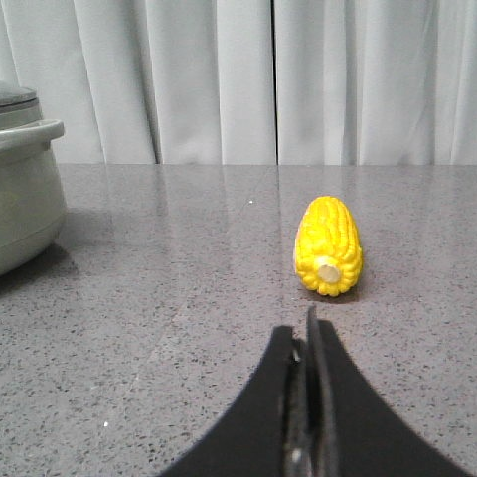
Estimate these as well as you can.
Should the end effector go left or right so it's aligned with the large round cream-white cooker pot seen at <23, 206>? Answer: left
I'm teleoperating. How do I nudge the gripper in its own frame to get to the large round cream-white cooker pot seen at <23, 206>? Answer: 219 mm to the left, 50 mm down and 270 mm forward
